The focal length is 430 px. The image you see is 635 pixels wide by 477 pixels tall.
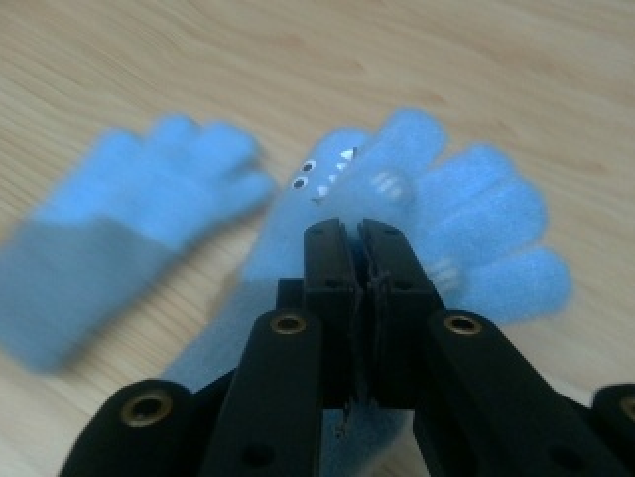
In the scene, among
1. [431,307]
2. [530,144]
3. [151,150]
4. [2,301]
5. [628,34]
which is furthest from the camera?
[628,34]

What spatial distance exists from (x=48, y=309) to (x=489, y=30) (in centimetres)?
27.6

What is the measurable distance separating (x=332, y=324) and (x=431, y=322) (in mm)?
17

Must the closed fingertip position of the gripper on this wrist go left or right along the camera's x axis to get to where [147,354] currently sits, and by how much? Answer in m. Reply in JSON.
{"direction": "left", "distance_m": 0.069}

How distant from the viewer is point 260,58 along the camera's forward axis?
24.4 centimetres

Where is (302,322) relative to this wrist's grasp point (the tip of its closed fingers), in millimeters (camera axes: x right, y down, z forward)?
(-8, 7, -42)

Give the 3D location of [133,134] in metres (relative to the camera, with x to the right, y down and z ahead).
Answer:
(-0.090, -0.051, 0.209)

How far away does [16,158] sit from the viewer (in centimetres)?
20.3

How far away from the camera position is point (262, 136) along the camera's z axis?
0.706ft

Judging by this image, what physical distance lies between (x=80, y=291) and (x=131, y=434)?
0.395ft

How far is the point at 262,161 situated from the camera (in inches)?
8.15

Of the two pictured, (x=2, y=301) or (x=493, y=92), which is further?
(x=493, y=92)

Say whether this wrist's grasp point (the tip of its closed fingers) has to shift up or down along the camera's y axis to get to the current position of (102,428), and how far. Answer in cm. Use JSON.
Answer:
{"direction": "down", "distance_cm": 1.7}

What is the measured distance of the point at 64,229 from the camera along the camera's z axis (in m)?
0.170

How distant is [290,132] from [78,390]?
0.477ft

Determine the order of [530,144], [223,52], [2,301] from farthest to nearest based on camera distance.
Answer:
[223,52]
[530,144]
[2,301]

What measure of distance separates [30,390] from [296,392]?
0.142m

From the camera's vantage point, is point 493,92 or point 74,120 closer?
point 74,120

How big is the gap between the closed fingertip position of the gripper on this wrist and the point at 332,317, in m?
0.037

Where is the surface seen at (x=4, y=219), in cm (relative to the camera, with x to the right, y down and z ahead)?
(-13.8, -0.8, 18.6)

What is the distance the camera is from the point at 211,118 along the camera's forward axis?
0.722 ft

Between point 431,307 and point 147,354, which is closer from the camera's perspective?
point 431,307

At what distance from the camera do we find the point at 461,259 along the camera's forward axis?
0.112 meters

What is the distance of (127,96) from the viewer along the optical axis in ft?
0.743

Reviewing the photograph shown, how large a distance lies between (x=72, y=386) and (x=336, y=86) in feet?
0.615

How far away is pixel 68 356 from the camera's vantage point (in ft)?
0.511

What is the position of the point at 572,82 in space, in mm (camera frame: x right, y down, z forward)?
(143, -87, 243)
